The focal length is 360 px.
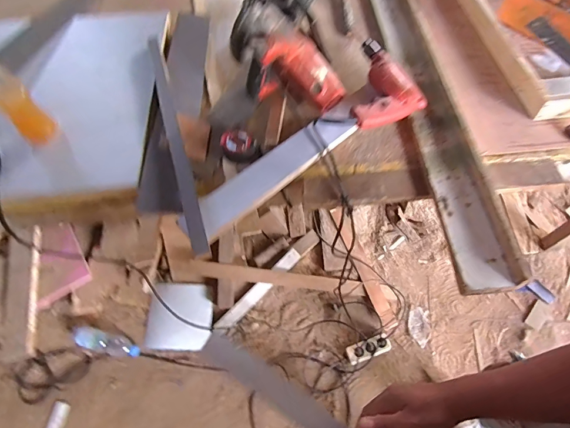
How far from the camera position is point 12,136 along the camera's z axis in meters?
0.753

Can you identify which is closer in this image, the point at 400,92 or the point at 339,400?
the point at 400,92

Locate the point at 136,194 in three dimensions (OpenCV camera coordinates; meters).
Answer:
(-0.273, -0.038, 0.699)

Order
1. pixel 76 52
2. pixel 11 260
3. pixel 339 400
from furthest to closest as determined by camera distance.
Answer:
pixel 11 260 → pixel 339 400 → pixel 76 52

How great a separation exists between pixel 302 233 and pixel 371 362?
552mm

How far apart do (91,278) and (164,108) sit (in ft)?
3.027

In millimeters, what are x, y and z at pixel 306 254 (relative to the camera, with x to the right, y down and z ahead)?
(92, 161, 1434)

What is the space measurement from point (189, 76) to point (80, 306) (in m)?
1.003

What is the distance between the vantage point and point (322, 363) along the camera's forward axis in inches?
50.50

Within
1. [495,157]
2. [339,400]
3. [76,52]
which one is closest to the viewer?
[495,157]

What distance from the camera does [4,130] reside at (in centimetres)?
75.5

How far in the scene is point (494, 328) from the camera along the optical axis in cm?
128.1

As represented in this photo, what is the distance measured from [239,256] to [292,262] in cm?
20.6

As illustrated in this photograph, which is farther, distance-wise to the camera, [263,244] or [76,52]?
[263,244]

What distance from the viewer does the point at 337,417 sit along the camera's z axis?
4.015 feet

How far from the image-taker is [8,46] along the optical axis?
0.923 meters

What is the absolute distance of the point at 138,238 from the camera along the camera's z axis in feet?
4.628

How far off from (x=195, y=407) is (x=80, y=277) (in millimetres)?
628

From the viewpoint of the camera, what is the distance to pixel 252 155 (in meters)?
0.708

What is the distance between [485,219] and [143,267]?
1.215 metres

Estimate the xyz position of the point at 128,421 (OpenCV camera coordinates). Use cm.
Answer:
(-52.2, 70.4, 131.1)

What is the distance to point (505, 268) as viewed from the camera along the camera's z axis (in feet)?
1.773

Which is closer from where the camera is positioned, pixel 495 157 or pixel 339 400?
pixel 495 157
